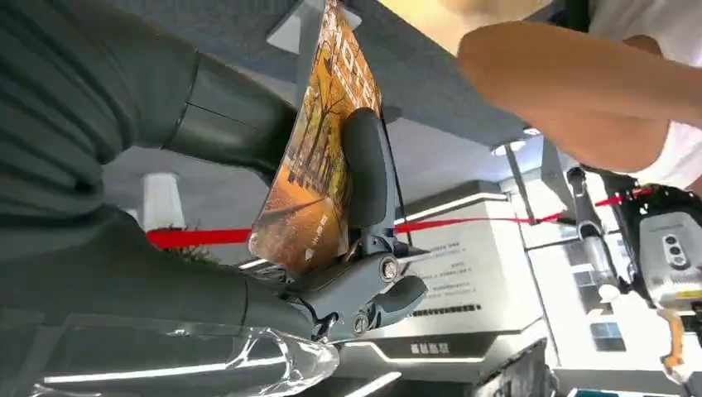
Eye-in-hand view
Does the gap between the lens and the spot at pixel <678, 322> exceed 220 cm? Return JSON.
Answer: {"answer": false}
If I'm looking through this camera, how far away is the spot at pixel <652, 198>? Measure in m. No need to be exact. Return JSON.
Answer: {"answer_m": 1.61}
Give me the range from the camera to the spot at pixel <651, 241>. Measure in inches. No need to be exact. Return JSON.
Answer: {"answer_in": 57}
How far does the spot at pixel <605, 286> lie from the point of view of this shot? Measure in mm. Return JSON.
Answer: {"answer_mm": 1649}
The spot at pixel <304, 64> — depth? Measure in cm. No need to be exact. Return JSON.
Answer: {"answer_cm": 140}
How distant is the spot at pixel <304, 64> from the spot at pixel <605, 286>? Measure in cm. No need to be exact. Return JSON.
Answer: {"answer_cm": 168}
